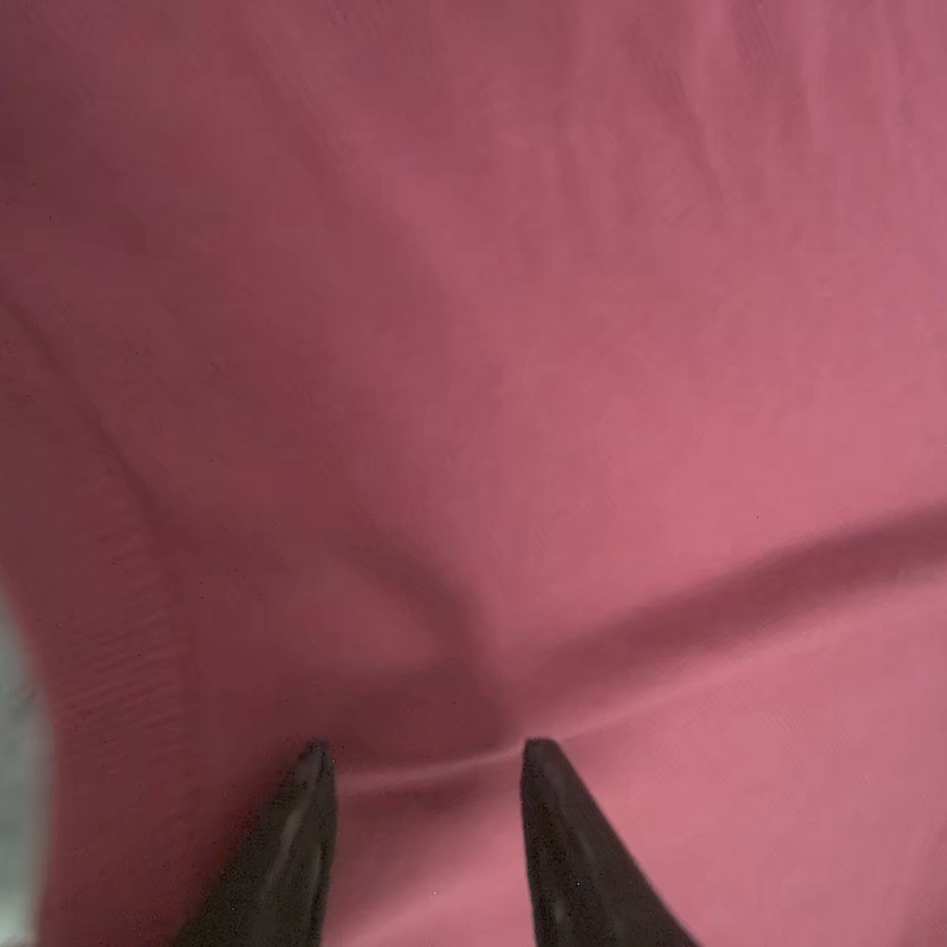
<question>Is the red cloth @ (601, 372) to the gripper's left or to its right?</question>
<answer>right</answer>
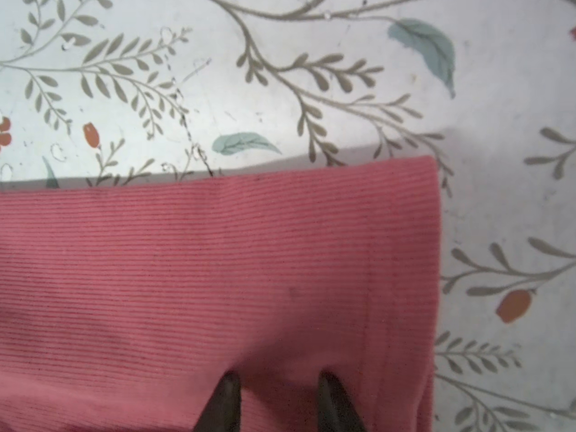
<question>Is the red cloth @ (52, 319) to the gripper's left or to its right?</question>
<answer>left</answer>
